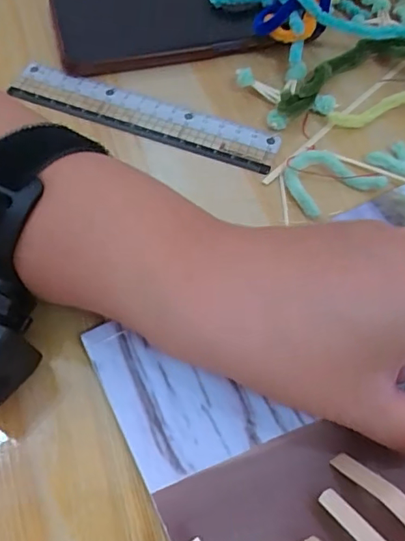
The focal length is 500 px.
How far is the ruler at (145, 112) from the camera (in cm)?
28.7
